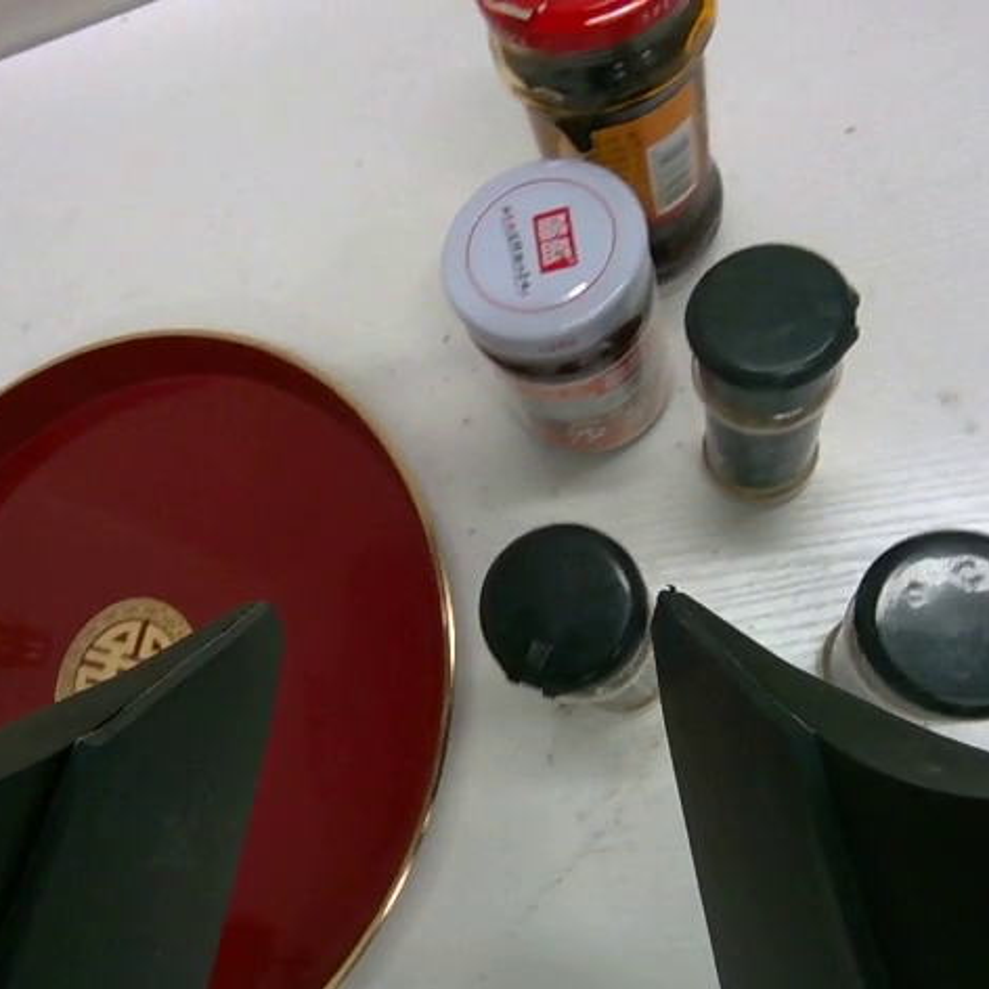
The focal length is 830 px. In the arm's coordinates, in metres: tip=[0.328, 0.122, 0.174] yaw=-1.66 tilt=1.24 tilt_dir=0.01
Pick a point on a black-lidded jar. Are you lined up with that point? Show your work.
Black-lidded jar: pixel (564, 606)
Spot straight below the gripper: (532, 661)
Gap right in the picture: about 0.008 m
Gap up in the picture: about 0.013 m
Picture right, in the arm's axes = (cos(yaw), sin(yaw)) = (cos(-1.66), sin(-1.66)) = (-0.089, -0.996)
Picture up, in the arm's axes = (-sin(yaw), cos(yaw)) = (0.996, -0.089)
Move = gap right * picture right + gap up * picture up = 0.008 * (-0.089, -0.996) + 0.013 * (0.996, -0.089) = (0.012, -0.009) m
New position = tip + move = (0.328, 0.122) + (0.012, -0.009) = (0.340, 0.113) m
Length of the move = sqrt(0.012^2 + (-0.009)^2) = 0.015 m
Lined up (within 0.02 m)? 0.015 < 0.02, so yes
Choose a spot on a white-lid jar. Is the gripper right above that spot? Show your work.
White-lid jar: pixel (545, 260)
Spot straight below the gripper: (532, 661)
Gap right in the picture: about 0.006 m
Gap up in the picture: about 0.116 m
Picture right, in the arm's axes = (cos(yaw), sin(yaw)) = (cos(-1.66), sin(-1.66)) = (-0.089, -0.996)
Picture up, in the arm's axes = (-sin(yaw), cos(yaw)) = (0.996, -0.089)
Move = gap right * picture right + gap up * picture up = 0.006 * (-0.089, -0.996) + 0.116 * (0.996, -0.089) = (0.115, -0.016) m
New position = tip + move = (0.328, 0.122) + (0.115, -0.016) = (0.443, 0.106) m
Length of the move = sqrt(0.115^2 + (-0.016)^2) = 0.116 m
Lined up (within 0.02 m)? 0.116 >= 0.02, so no
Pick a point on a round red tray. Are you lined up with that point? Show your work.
Round red tray: pixel (164, 480)
Spot straight below the gripper: (532, 661)
Gap right in the picture: about -0.190 m
Gap up in the picture: about 0.106 m
Picture right, in the arm's axes = (cos(yaw), sin(yaw)) = (cos(-1.66), sin(-1.66)) = (-0.089, -0.996)
Picture up, in the arm's axes = (-sin(yaw), cos(yaw)) = (0.996, -0.089)
Move = gap right * picture right + gap up * picture up = -0.190 * (-0.089, -0.996) + 0.106 * (0.996, -0.089) = (0.122, 0.180) m
New position = tip + move = (0.328, 0.122) + (0.122, 0.180) = (0.450, 0.302) m
Length of the move = sqrt(0.122^2 + 0.180^2) = 0.217 m
Lined up (within 0.02 m)? 0.217 >= 0.02, so no
